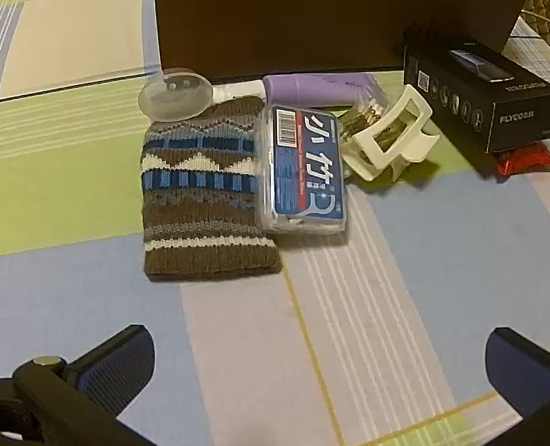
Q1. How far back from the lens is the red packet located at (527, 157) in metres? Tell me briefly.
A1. Approximately 0.381 m.

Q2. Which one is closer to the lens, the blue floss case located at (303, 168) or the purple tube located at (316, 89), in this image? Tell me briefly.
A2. The blue floss case is nearer.

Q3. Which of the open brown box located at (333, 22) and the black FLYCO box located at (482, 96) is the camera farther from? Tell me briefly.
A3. The open brown box, I'd say.

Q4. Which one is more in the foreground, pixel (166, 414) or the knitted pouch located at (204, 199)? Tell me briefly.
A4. Pixel (166, 414).

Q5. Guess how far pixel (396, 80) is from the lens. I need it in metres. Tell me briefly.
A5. 0.453 m, roughly.

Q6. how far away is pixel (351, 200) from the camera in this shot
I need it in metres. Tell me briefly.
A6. That's 0.370 m.

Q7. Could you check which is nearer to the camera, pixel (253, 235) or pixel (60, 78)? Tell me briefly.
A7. Looks like pixel (253, 235).

